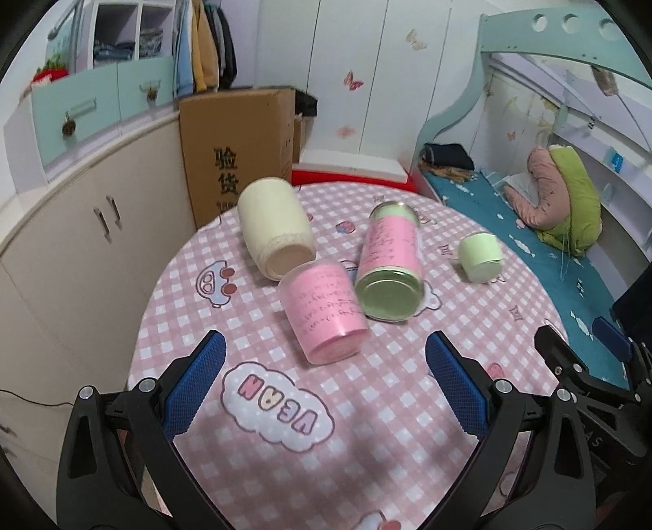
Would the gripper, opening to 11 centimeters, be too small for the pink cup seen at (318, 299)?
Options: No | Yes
No
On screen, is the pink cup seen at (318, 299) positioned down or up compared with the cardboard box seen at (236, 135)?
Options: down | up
down
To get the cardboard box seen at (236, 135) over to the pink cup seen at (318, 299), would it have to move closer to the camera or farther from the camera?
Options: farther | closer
closer
